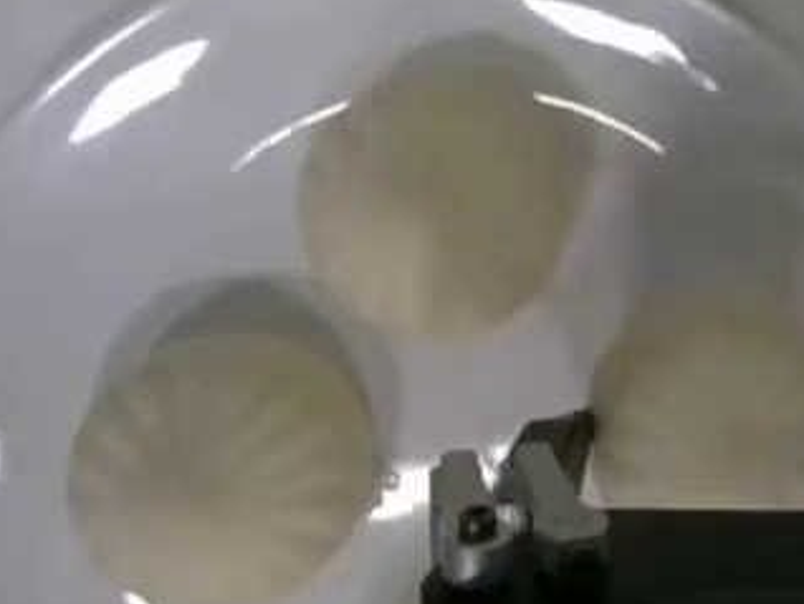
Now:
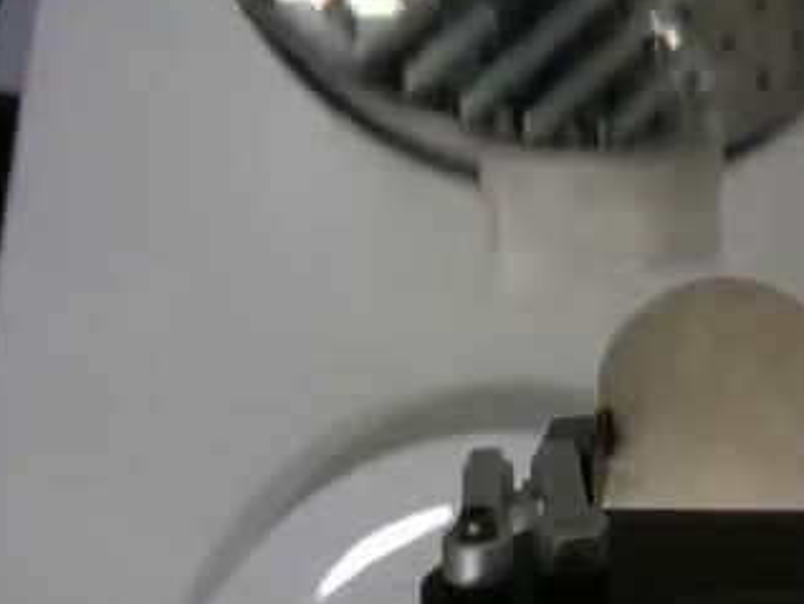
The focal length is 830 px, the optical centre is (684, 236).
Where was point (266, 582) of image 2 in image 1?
[71, 186]
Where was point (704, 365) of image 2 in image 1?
moved
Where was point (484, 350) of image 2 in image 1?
out of view
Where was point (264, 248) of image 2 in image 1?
out of view
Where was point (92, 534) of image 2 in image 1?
out of view
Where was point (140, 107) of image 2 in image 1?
out of view
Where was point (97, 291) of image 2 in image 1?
out of view
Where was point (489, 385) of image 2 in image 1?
out of view
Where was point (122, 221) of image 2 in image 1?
out of view
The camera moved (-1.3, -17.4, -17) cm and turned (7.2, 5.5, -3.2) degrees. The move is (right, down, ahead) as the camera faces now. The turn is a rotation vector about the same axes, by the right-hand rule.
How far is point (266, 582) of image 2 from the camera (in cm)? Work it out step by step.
In image 1: (71, 186)
Lens distortion: small
Without the rotation = (71, 186) rotated by (-7.2, -5.5, 3.2) degrees = (-59, 251)
Shift in y = 251 - 582 = -331 px
Pixels from centre = 251 - 236 = 15 px
Depth = (focal length · move down - pixels from centre · move ahead) / shift = (830 · (-17.4) - 15 · (-17)) / (-331) = (-14442 - (-255)) / (-331) = -14187 / (-331) = 42.9 cm
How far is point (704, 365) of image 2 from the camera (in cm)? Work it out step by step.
In image 1: it moved, so can't triangulate
Depth ≈ 23.1 cm
